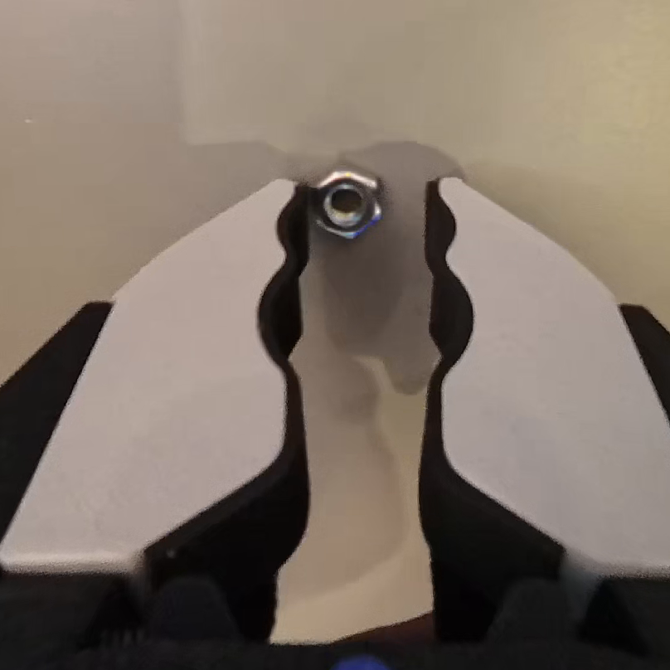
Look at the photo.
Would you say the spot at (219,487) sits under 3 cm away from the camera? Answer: No.
